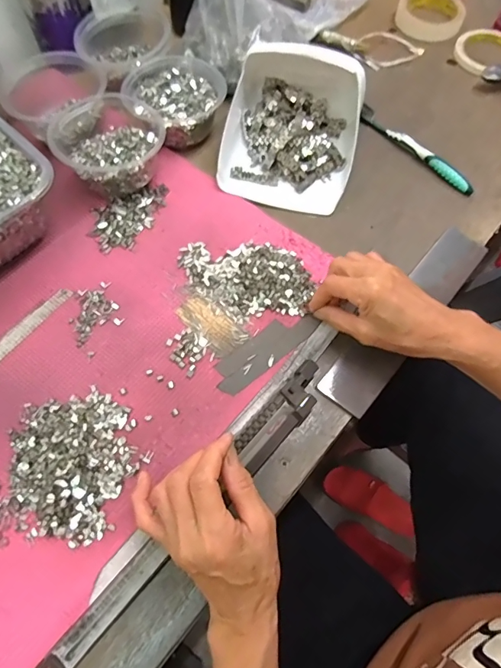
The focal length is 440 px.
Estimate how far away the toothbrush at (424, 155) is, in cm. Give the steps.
Opposite edges: (361, 111), (473, 192)
Actual size parallel to the image plane ~ 17.0 cm
Apparent size = sqrt((473 - 361)**2 + (192 - 111)**2) = 138 px
Depth = focal length * actual size / apparent size = 440 * 17.0 / 138 = 54.2 cm
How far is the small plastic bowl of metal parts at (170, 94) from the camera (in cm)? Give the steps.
Opposite edges: (141, 65), (204, 140)
Actual size parallel to the image plane ~ 11.9 cm
Apparent size = sqrt((204 - 141)**2 + (140 - 65)**2) = 98 px
Depth = focal length * actual size / apparent size = 440 * 11.9 / 98 = 53.4 cm
